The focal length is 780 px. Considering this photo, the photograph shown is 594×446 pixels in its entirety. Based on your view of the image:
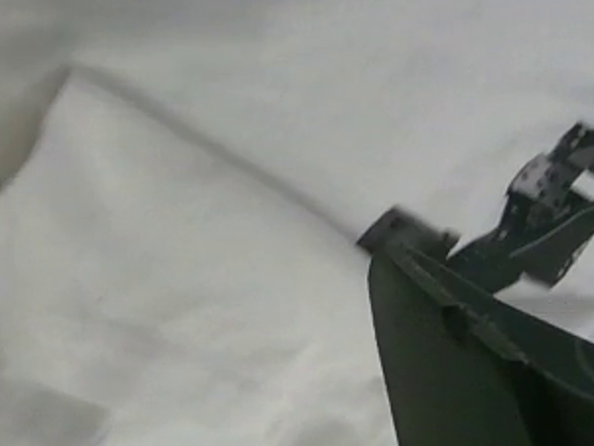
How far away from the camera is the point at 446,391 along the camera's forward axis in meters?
0.109

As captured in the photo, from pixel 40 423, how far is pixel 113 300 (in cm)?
5.2

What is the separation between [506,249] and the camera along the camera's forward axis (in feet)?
0.962

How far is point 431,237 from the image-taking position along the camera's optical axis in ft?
0.901

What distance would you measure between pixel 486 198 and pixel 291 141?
0.082 m

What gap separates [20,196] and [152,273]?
1.99 inches

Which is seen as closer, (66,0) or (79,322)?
(66,0)

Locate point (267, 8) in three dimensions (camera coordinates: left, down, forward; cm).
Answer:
(0.8, -5.5, 19.5)

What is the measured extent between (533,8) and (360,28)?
0.183 feet

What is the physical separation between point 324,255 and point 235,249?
32 millimetres

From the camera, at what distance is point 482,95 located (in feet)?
0.795

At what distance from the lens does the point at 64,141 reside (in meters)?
0.196

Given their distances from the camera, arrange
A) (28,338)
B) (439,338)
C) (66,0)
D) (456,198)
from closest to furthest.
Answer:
(439,338) → (66,0) → (28,338) → (456,198)

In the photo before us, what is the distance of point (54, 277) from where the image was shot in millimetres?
222

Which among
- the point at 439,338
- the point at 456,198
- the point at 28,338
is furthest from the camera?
the point at 456,198

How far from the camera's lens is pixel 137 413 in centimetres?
27.3

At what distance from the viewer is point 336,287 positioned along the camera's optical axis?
0.892 feet

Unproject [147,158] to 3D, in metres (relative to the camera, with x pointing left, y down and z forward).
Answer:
(0.041, -0.018, 0.209)

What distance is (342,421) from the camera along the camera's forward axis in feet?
1.061

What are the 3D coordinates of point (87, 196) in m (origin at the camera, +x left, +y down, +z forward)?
(0.058, -0.007, 0.209)

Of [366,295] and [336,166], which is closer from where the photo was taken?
[336,166]

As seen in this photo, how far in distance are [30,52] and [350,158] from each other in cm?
10.2
